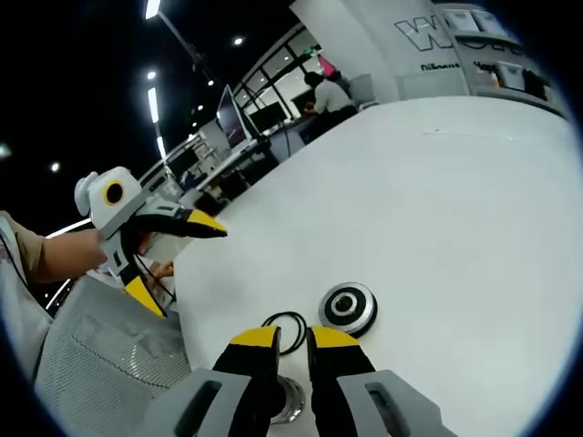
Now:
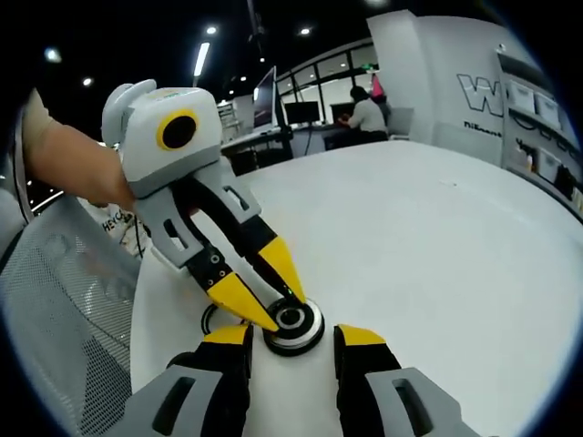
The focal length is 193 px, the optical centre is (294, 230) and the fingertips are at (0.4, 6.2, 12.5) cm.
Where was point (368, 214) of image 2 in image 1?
[368, 189]
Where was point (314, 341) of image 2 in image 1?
[370, 322]
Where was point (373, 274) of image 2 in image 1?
[392, 242]
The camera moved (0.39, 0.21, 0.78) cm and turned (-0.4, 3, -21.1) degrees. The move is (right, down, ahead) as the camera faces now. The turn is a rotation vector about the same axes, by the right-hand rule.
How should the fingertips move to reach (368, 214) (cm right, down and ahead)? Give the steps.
In image 1: (368, 189)
Lens distortion: small
Without the rotation = (368, 189) rotated by (0.4, -3, 21.1) degrees = (367, 215)
Parallax in x = 367 - 368 = -1 px, too small to triangulate
Estimated depth ≈ 25.9 cm
Right of the camera ≈ 10.5 cm
Down from the camera ≈ -2.3 cm
From the fingertips = (right, down, depth) - fingertips = (10.5, -2.3, 25.9) - (0.4, 6.2, 12.5) = (10.1, -8.5, 13.4) cm
Between the fingers? no
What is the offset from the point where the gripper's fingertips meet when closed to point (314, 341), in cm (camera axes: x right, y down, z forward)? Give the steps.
In image 1: (370, 322)
Lens distortion: too large to triangulate
Estimated depth ≈ 11.0 cm
Right of the camera ≈ 1.3 cm
Down from the camera ≈ 7.2 cm
From the fingertips = (right, down, depth) - fingertips = (1.3, 7.2, 11.0) - (0.4, 6.2, 12.5) = (0.9, 1.0, -1.5) cm
Between the fingers? maybe
